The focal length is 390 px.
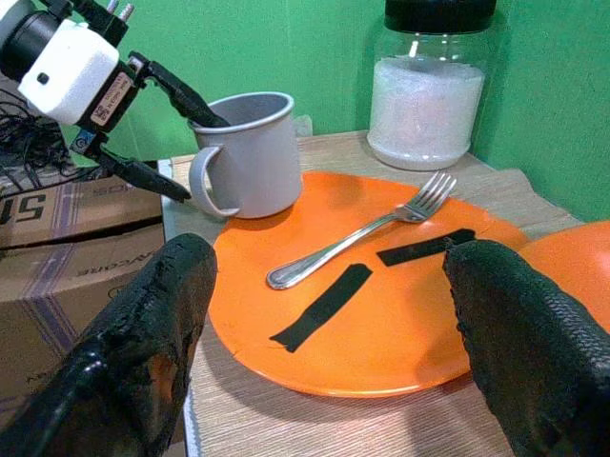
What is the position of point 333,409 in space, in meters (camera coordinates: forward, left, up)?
(0.191, -0.014, -0.092)

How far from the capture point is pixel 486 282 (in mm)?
81

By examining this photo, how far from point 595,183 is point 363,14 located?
266mm

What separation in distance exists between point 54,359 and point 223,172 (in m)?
0.496

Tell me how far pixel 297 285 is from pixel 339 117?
0.834 feet

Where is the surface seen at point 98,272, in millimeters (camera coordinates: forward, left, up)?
(544, 295, -67)

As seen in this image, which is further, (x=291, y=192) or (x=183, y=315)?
(x=291, y=192)

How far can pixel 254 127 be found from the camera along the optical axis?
10.29 inches

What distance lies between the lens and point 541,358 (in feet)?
0.209

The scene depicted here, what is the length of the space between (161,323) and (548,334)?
0.214 ft

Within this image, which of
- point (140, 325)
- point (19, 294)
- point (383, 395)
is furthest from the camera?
point (19, 294)

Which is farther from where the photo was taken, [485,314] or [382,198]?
[382,198]

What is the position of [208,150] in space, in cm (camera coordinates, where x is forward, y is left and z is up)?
(26.8, 6.8, 5.3)

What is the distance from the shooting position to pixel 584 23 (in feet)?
0.932

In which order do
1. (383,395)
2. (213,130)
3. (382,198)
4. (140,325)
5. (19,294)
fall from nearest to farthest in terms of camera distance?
(140,325), (383,395), (213,130), (382,198), (19,294)

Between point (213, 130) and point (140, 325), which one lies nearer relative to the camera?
point (140, 325)

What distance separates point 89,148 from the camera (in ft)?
0.919

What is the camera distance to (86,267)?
0.558 meters

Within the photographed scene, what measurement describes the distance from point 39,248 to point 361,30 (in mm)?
584

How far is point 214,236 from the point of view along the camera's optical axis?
0.308 meters

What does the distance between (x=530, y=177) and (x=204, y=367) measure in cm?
32.8

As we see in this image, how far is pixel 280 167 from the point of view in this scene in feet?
0.951

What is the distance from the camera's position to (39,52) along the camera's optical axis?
223 mm
